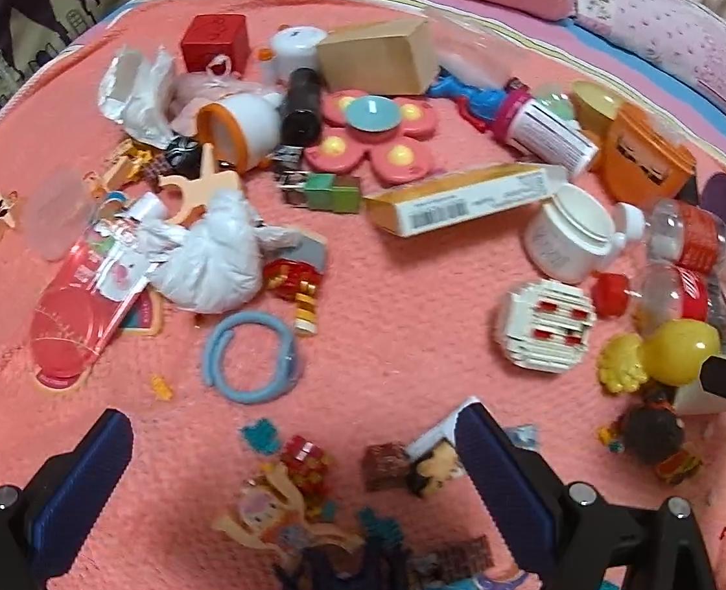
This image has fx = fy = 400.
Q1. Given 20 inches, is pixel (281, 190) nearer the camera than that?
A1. yes

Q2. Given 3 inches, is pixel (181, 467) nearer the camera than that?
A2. no

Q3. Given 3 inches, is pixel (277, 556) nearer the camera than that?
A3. no

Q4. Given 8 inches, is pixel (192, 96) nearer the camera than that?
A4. no

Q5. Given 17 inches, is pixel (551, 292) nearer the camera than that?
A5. yes

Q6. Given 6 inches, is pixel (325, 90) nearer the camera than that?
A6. no

